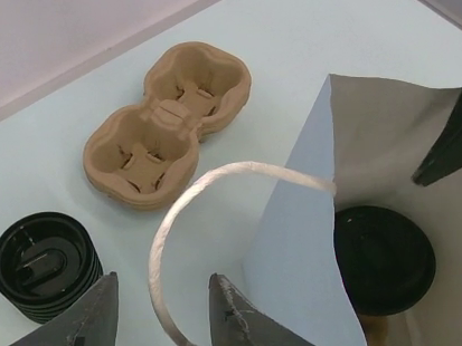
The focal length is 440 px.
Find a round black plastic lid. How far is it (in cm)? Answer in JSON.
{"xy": [383, 251], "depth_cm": 32.2}
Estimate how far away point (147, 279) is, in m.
0.449
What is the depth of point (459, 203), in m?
0.292
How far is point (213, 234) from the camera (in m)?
0.468
